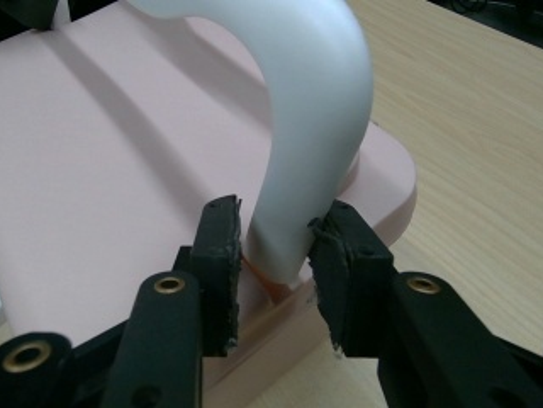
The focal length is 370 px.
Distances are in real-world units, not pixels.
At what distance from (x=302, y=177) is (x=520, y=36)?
6.149ft

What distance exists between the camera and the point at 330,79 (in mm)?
68

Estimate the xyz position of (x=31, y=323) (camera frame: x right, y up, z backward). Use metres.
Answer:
(-0.063, -0.031, -0.092)

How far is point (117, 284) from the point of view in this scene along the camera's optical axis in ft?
0.330

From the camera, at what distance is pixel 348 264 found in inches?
2.94

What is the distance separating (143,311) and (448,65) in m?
0.448

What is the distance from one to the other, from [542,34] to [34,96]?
1.906 meters

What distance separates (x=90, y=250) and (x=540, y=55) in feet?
1.645

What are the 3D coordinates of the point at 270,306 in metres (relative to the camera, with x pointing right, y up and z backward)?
(0.000, -0.029, -0.105)

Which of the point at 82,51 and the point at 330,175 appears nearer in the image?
the point at 330,175

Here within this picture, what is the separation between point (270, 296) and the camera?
0.351ft

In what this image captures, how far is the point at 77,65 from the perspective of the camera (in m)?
0.188

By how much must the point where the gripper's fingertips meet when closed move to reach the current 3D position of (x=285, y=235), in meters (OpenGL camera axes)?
(0.003, -0.001, 0.022)

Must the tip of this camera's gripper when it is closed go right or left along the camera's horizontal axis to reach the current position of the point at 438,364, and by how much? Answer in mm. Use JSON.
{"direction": "right", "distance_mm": 24}

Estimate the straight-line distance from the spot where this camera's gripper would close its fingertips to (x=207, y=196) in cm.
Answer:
3.3

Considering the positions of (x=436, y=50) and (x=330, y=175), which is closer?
(x=330, y=175)

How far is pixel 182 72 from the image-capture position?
19.1 centimetres

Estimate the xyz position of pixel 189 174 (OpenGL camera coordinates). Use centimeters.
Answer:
(-3.3, 1.2, -14.5)

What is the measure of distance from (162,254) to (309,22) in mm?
76

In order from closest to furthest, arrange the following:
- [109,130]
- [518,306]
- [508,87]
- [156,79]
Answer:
1. [109,130]
2. [156,79]
3. [518,306]
4. [508,87]

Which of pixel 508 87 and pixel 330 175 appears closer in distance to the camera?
pixel 330 175

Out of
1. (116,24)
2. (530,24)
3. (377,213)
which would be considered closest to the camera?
(377,213)

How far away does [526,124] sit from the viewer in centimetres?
36.2

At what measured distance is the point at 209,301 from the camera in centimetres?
7.2

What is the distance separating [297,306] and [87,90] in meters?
0.148

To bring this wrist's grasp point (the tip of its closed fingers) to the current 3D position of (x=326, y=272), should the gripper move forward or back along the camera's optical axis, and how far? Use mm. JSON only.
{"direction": "back", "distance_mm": 29}

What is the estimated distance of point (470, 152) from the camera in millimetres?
343
